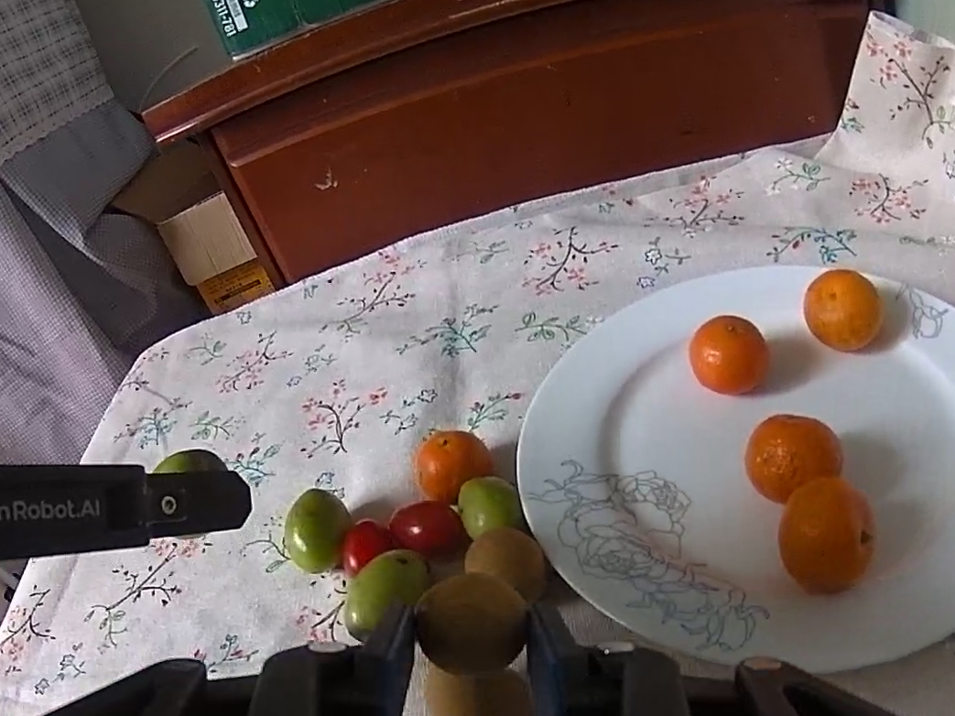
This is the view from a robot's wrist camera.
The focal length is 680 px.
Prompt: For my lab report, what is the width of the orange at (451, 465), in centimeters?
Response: 3.1 centimeters.

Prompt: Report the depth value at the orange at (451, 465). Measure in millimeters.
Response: 259 millimeters.

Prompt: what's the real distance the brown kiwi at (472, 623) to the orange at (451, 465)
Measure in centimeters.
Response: 13.1 centimeters.

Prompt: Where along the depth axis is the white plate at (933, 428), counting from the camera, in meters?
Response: 0.210 meters.

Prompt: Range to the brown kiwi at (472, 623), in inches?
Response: 5.2 inches.

